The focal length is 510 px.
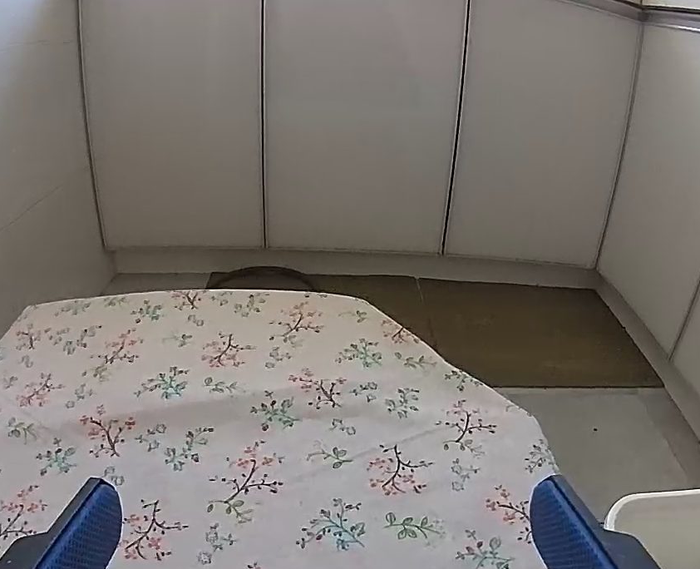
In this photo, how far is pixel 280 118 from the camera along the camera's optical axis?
3.321 ft

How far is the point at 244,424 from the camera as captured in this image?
42.8 centimetres

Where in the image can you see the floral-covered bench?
(245, 431)

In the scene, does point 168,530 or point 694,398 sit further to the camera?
point 694,398

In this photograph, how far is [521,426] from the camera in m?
0.45

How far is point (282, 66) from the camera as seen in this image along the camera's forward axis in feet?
3.14

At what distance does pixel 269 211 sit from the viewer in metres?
1.11

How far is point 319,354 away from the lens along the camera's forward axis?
0.52 m

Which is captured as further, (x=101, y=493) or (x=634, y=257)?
(x=634, y=257)

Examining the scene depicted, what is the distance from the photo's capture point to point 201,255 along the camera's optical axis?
1183 mm

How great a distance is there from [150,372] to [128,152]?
2.408 feet

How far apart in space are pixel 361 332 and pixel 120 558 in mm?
348

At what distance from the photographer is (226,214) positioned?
1113 millimetres

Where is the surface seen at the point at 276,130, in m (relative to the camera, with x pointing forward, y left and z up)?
(1.023, 0.148, 0.321)

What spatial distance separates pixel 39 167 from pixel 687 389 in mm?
1307

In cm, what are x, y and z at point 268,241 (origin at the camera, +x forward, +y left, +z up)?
(115.0, 18.4, 9.8)

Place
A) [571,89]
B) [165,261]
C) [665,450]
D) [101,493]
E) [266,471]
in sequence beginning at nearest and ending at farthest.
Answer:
1. [101,493]
2. [266,471]
3. [665,450]
4. [571,89]
5. [165,261]

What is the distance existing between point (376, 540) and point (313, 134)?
86.0 centimetres
